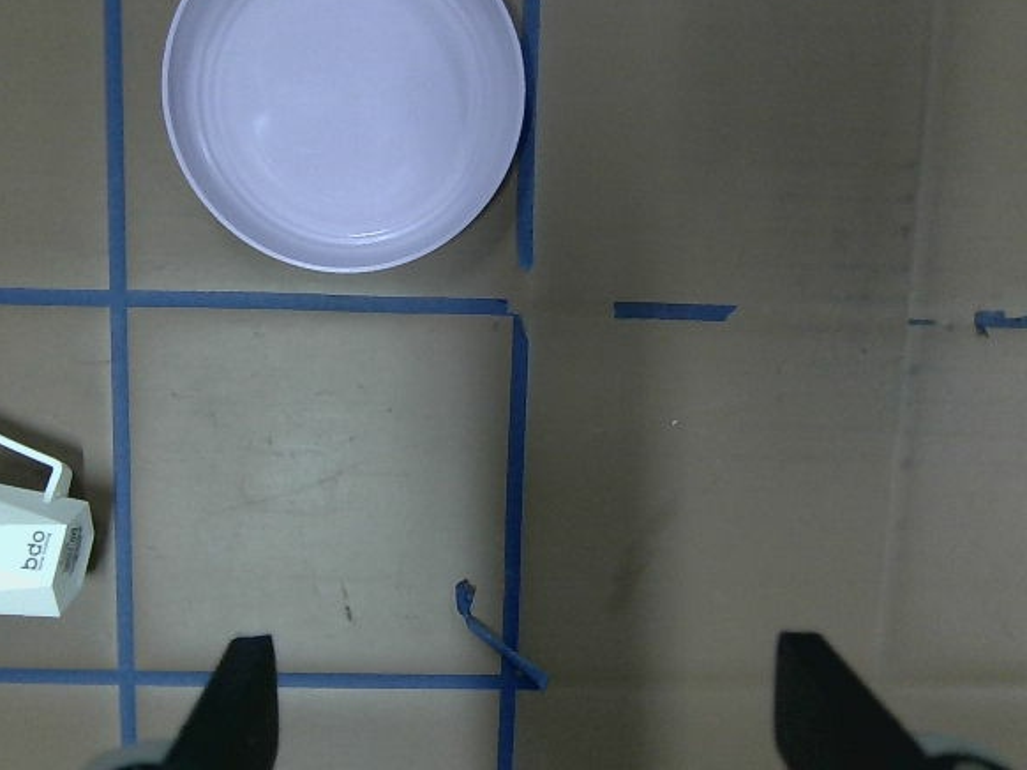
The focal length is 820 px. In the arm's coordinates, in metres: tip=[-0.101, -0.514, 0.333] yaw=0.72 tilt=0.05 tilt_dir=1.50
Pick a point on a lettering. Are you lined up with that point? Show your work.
Lettering: pixel (30, 546)
Going straight down, the gripper lands at: (472, 406)
Offset right in the picture ≈ -0.233 m
Offset up in the picture ≈ -0.059 m
Picture right, in the arm's axes = (cos(yaw), sin(yaw)) = (cos(0.72), sin(0.72)) = (0.752, 0.659)
Picture up, in the arm's axes = (-sin(yaw), cos(yaw)) = (-0.659, 0.752)
Move = offset right · picture right + offset up · picture up = -0.233 · (0.752, 0.659) + (-0.059) · (-0.659, 0.752) = (-0.136, -0.198) m
New position = tip + move = (-0.101, -0.514) + (-0.136, -0.198) = (-0.237, -0.712) m
Distance to move = √((-0.136)² + (-0.198)²) = 0.240 m
Lined up (within 0.02 m)? 0.240 ≥ 0.02, so no
